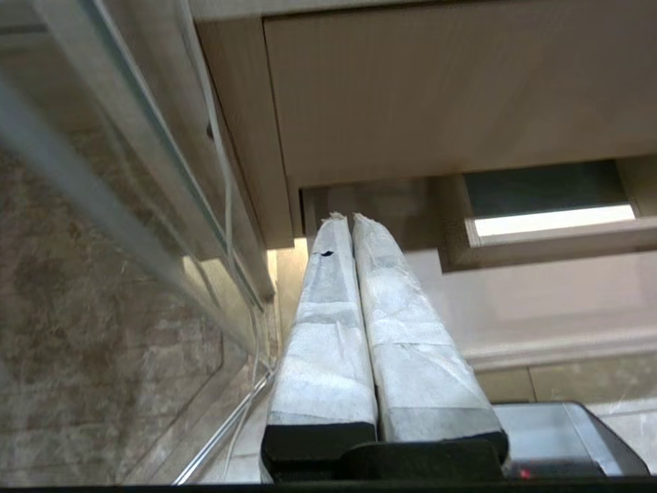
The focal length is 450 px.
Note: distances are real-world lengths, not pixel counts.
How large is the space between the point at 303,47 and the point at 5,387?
1.026 meters

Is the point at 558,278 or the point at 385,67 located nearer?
the point at 385,67

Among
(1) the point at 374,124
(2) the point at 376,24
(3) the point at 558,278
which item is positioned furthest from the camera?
(3) the point at 558,278

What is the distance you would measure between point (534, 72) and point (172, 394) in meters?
0.902

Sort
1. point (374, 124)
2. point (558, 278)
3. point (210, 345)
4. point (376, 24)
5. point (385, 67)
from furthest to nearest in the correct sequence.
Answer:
point (210, 345) → point (558, 278) → point (374, 124) → point (385, 67) → point (376, 24)

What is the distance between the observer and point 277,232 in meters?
0.823

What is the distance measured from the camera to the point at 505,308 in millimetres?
823

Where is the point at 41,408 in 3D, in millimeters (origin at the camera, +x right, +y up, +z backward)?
(-643, -361, -933)

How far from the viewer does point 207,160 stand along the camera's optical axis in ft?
1.514

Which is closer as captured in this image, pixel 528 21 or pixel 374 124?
pixel 528 21

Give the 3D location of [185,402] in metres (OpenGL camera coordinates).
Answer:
(-0.322, -0.346, -0.947)

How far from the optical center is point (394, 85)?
0.486 m

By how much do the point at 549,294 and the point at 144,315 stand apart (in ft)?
2.881

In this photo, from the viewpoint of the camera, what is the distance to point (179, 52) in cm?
33.7

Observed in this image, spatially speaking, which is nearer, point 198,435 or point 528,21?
point 528,21

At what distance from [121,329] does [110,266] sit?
0.166 metres

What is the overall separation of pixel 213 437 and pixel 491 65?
85.9 centimetres

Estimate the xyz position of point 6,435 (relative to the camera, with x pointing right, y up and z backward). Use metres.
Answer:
(-0.710, -0.416, -0.916)

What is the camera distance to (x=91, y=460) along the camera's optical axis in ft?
2.945

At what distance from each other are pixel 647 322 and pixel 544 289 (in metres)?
0.191

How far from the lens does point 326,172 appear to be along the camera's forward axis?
64.8 cm

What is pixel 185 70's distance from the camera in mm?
352

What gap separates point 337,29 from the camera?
0.402 metres
